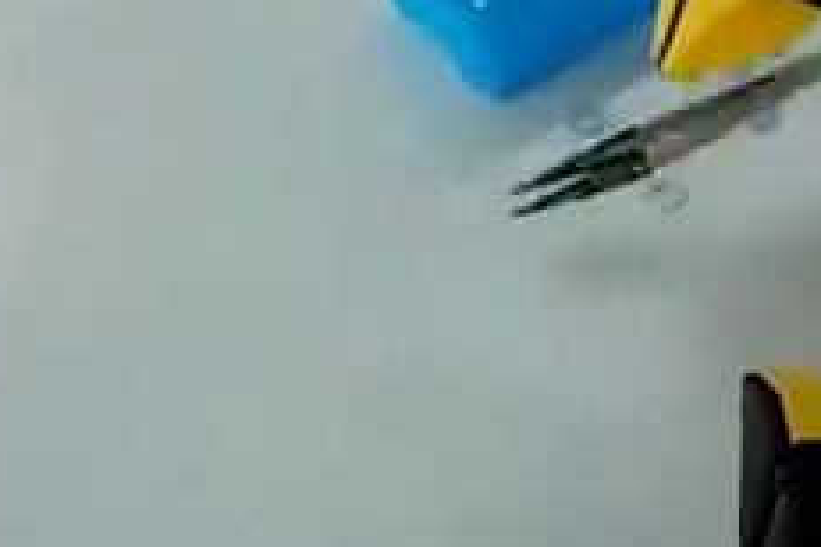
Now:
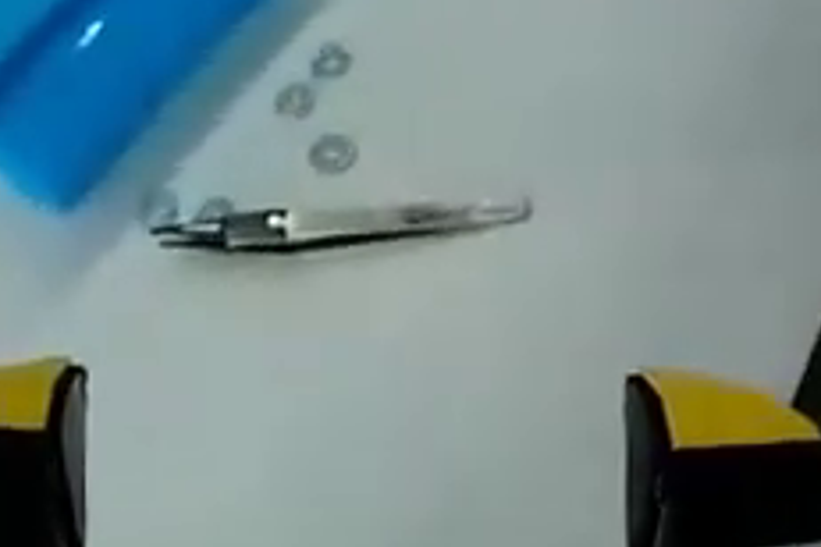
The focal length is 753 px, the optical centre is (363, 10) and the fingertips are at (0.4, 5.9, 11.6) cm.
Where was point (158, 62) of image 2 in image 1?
[610, 3]
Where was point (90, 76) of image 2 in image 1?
out of view
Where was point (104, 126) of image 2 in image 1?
[555, 40]
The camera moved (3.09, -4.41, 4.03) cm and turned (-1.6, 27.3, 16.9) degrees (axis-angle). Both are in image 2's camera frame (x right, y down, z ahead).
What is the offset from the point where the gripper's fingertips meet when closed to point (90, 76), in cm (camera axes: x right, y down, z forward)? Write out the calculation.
In image 1: out of view, so can't triangulate
Estimated depth ~ 26.3 cm
Right of the camera ~ -10.0 cm
Down from the camera ~ 2.4 cm
Offset = (right, down, depth) - fingertips = (-10.0, 2.4, 26.3) - (0.4, 5.9, 11.6) = (-10.4, -3.5, 14.7) cm
Between the fingers? no
